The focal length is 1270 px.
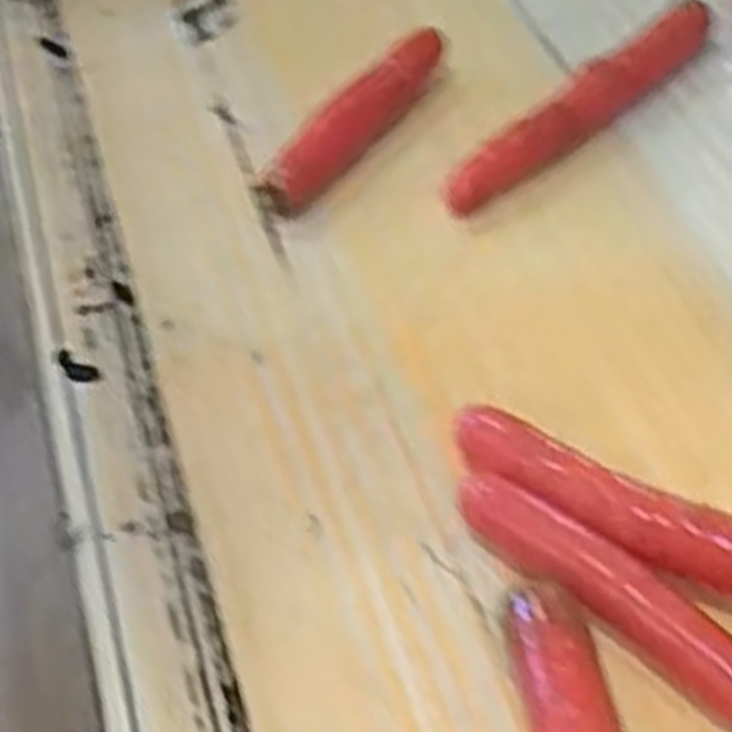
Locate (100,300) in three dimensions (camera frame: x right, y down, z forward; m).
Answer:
(-0.171, -0.041, 0.821)

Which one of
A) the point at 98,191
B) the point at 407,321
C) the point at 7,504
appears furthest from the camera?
the point at 98,191

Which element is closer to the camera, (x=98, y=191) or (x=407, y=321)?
(x=407, y=321)

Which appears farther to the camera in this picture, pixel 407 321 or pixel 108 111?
pixel 108 111

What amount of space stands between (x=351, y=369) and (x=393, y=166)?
0.202m

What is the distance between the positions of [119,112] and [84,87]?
0.139 feet

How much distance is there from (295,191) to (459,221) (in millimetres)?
114

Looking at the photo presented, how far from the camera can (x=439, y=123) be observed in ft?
3.051

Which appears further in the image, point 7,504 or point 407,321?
point 407,321

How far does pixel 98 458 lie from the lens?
2.330 feet

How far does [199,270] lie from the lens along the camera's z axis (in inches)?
32.06

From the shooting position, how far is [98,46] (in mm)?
1042

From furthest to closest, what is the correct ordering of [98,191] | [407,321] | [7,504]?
[98,191] > [407,321] > [7,504]

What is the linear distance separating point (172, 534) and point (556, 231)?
33.5cm

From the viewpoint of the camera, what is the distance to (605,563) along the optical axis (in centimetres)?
62.2

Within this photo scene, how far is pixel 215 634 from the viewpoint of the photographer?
61.7 cm

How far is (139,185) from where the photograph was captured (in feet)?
2.979

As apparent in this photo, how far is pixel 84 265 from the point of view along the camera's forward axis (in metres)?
0.840

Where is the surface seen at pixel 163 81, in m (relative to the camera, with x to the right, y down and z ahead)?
(-0.156, -0.215, 1.001)

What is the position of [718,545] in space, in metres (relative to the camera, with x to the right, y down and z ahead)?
(0.166, 0.085, 0.601)

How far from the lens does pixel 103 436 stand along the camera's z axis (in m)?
0.724

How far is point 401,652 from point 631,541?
125 mm

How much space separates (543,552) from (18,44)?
0.659 m
